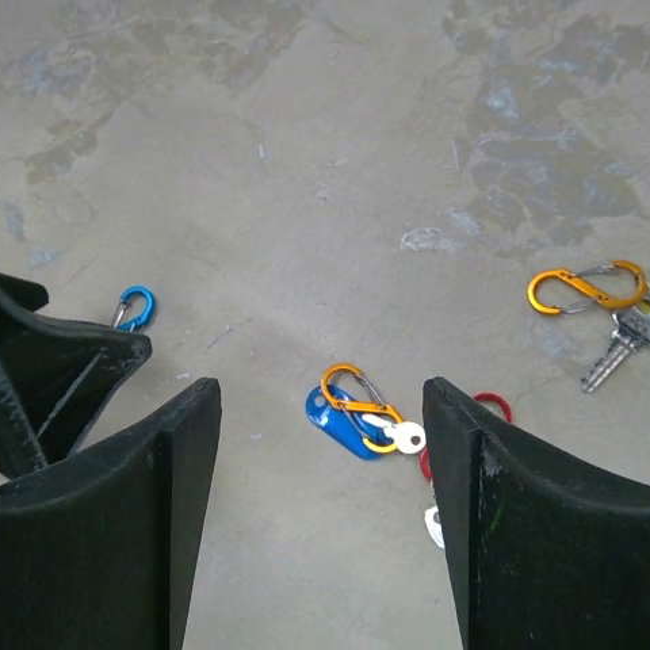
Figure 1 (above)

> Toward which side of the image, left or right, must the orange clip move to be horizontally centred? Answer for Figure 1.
left
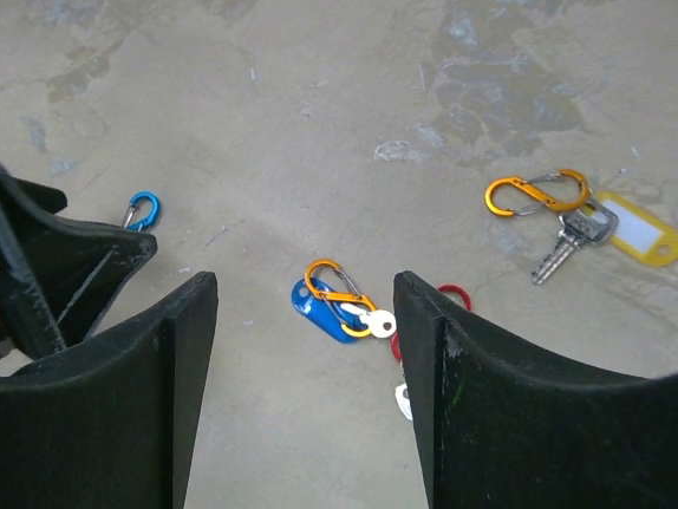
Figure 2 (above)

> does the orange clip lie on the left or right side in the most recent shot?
right
